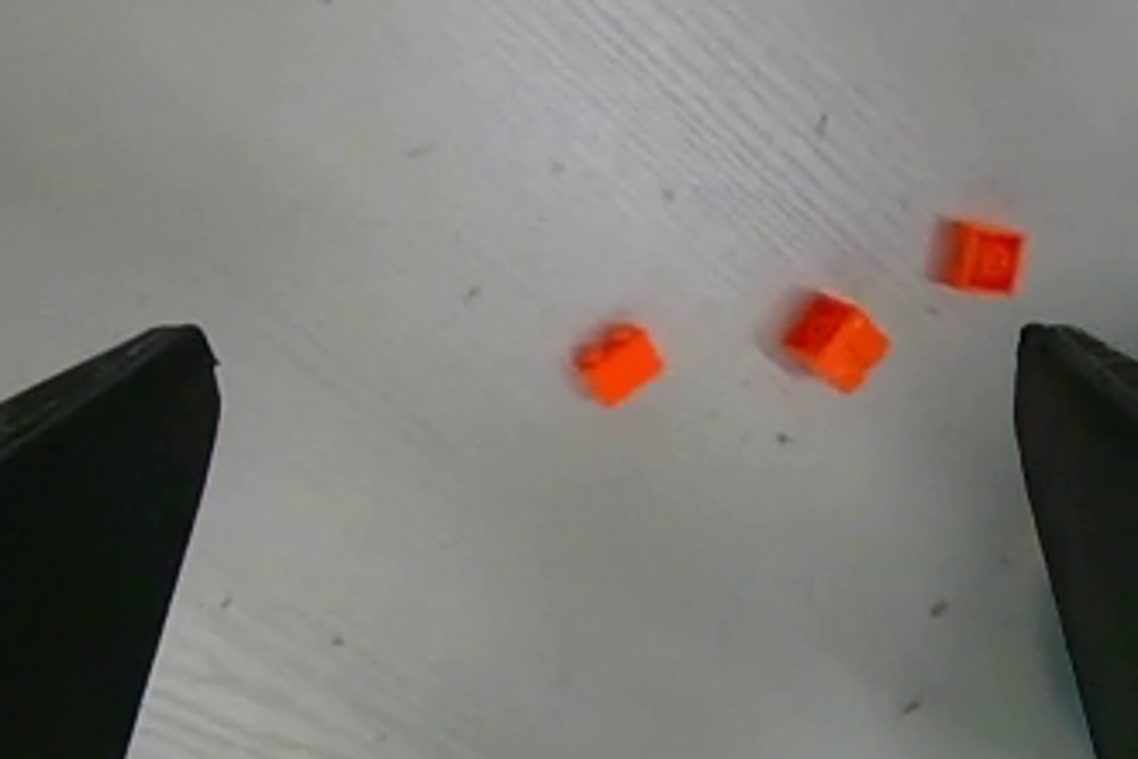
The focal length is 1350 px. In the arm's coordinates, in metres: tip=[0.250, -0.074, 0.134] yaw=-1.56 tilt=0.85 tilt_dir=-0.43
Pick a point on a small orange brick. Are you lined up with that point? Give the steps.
Small orange brick: pixel (836, 343)
Spot straight below the gripper: (346, 211)
Offset right in the picture ~ 0.105 m
Offset up in the picture ~ -0.034 m
Picture right, in the arm's axes = (cos(yaw), sin(yaw)) = (cos(-1.56), sin(-1.56)) = (0.011, -1.000)
Picture up, in the arm's axes = (-sin(yaw), cos(yaw)) = (1.000, 0.011)
Move = offset right * picture right + offset up * picture up = 0.105 * (0.011, -1.000) + (-0.034) * (1.000, 0.011) = (-0.033, -0.105) m
Goal = tip + move = (0.250, -0.074) + (-0.033, -0.105) = (0.217, -0.179) m
Distance to move = sqrt((-0.033)**2 + (-0.105)**2) = 0.110 m
Lined up (within 0.02 m)? 0.110 >= 0.02, so no
